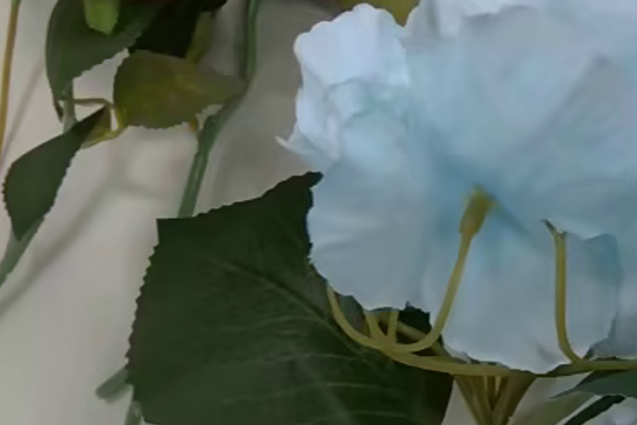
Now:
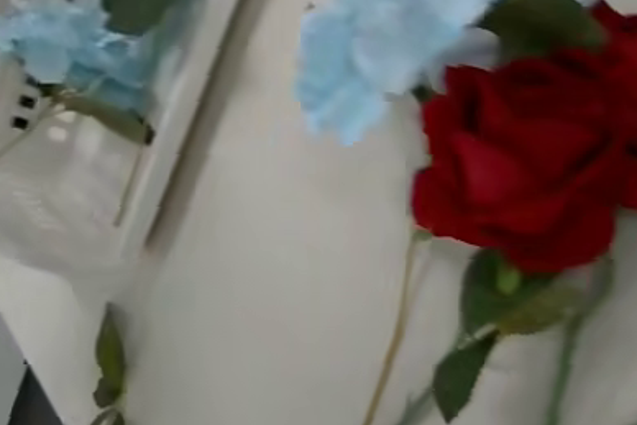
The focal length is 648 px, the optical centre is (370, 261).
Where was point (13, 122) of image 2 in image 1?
out of view
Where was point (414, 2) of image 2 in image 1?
out of view
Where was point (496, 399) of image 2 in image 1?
[114, 237]
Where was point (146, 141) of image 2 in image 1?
out of view
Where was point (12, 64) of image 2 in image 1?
out of view
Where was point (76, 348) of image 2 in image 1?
out of view
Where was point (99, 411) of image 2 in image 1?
out of view
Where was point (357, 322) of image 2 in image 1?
out of view
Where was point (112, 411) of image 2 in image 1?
out of view
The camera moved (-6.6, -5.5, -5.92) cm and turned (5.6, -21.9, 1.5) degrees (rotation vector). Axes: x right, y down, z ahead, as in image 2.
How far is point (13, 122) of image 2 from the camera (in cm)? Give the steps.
In image 1: out of view, so can't triangulate
Depth ≈ 70.7 cm
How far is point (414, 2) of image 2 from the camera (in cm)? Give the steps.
In image 1: out of view, so can't triangulate
Depth ≈ 28.4 cm
